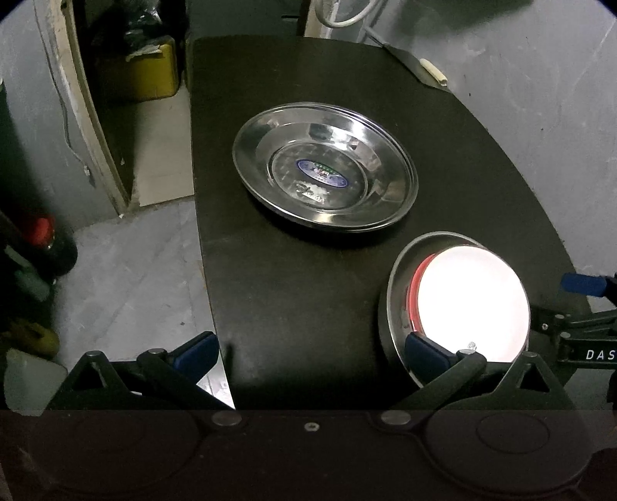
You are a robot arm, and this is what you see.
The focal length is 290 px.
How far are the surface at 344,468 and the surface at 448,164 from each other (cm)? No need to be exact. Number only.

37

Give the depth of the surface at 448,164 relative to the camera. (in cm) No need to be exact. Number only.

33

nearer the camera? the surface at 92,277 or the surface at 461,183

surface at 461,183

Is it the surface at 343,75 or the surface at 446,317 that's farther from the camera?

surface at 343,75

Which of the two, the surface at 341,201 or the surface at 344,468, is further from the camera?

surface at 341,201

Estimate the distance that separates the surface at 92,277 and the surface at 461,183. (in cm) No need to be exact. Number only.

120

